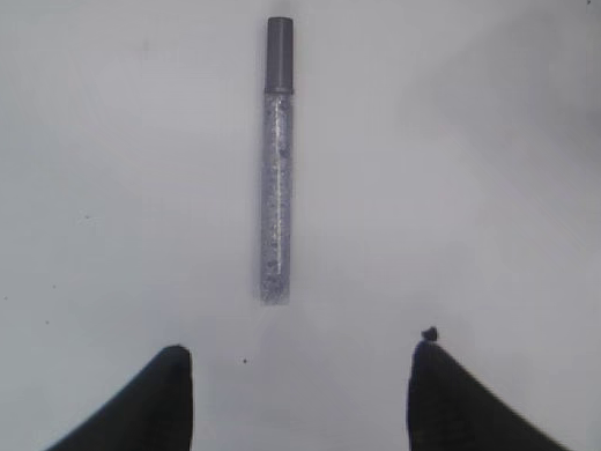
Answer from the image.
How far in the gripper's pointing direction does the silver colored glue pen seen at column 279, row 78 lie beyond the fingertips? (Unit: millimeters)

161 millimeters

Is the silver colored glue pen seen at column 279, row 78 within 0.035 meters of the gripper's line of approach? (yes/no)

no

